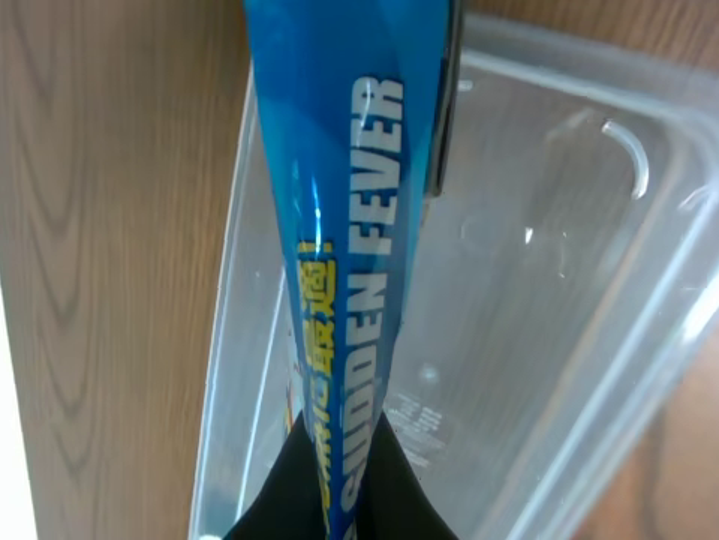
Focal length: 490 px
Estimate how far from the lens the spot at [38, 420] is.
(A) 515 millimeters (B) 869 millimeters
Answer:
A
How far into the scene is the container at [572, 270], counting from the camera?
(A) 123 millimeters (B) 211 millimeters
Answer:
B
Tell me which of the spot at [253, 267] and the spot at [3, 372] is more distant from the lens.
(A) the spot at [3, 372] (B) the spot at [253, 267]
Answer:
A
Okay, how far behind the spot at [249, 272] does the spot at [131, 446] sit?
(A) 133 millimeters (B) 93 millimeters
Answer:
A
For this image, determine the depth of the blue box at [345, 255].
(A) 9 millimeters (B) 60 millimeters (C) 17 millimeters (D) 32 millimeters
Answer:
B
